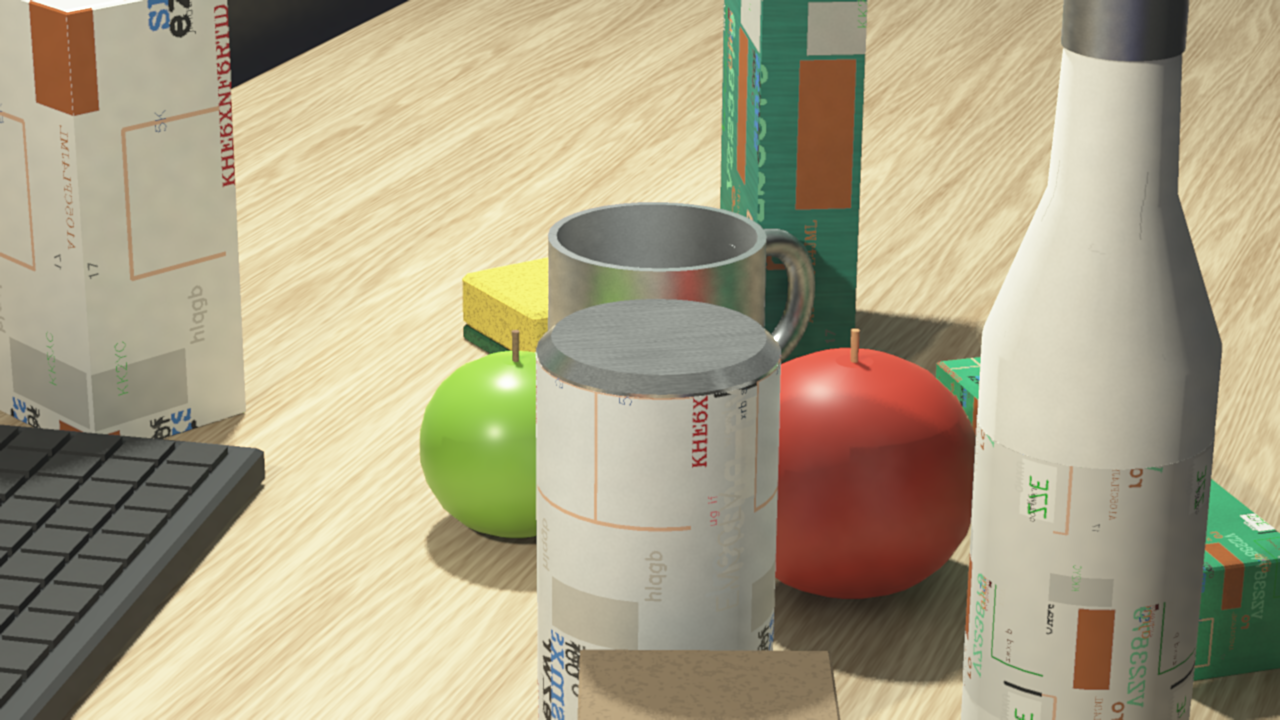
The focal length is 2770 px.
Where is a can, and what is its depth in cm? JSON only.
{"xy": [653, 485], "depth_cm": 72.5}
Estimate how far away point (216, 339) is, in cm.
99.5
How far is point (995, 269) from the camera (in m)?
1.17
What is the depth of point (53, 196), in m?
0.95
